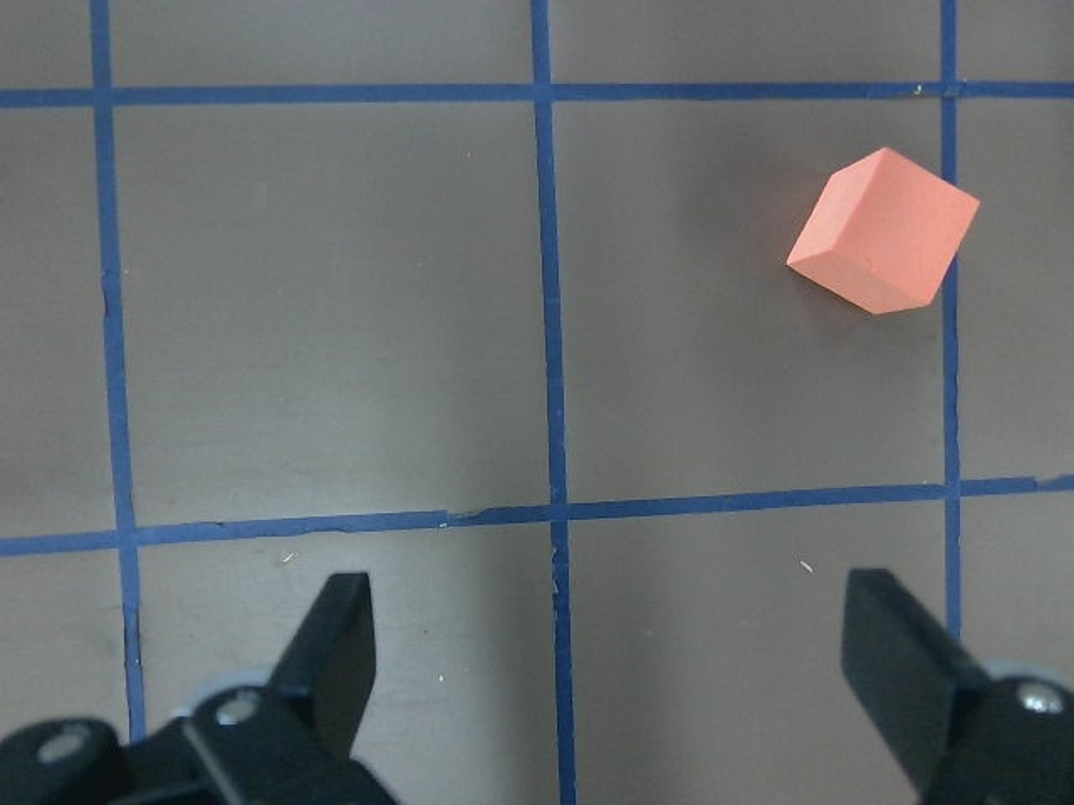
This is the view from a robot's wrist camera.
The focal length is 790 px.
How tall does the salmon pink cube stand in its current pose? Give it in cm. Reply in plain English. The salmon pink cube stands 6.1 cm high.
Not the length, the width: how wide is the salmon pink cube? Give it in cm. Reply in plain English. The real-world width of the salmon pink cube is close to 8.1 cm.
